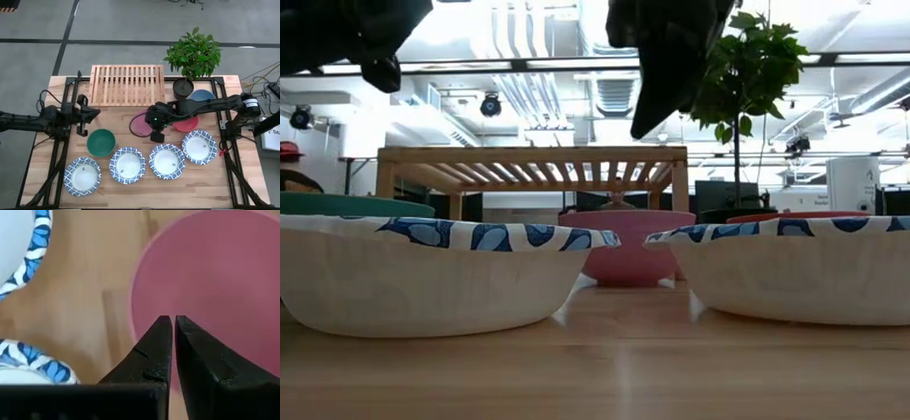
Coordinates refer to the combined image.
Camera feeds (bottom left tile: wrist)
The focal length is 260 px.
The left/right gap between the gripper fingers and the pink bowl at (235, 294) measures 0.067 metres right.
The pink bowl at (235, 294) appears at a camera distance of 0.251 metres.
